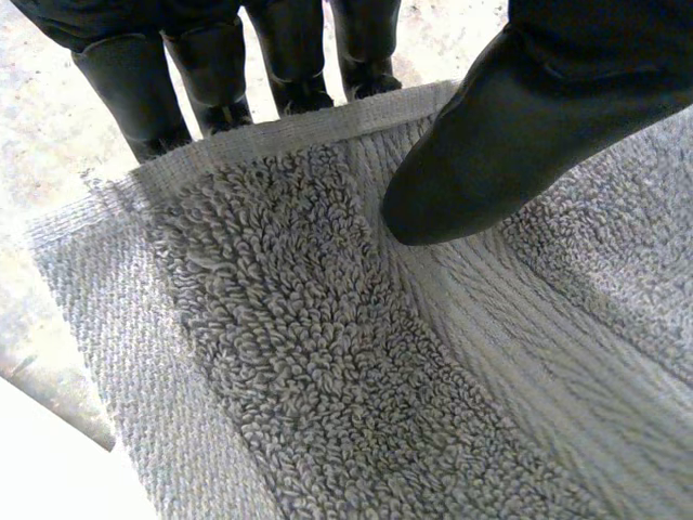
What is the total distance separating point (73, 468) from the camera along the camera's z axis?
0.45m

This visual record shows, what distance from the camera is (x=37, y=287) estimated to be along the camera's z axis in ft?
1.56

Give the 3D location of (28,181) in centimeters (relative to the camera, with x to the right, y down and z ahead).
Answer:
(-34.4, -8.9, 45.4)

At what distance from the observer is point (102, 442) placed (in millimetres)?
521

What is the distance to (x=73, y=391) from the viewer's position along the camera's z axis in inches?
19.91

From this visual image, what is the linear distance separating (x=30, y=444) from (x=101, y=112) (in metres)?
0.37

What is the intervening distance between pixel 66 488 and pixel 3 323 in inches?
7.64

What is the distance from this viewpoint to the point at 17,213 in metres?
0.46

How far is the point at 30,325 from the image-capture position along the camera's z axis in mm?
479

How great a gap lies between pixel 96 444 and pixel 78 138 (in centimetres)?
36.1

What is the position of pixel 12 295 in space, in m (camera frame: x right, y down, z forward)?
(-0.373, 0.035, 0.468)

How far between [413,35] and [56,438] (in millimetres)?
652

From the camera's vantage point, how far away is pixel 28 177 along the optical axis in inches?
17.87

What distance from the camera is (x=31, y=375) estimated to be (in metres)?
0.49

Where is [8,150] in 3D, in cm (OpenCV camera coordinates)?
(-35.8, -12.0, 44.4)

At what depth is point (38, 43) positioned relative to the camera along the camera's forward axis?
0.44 meters
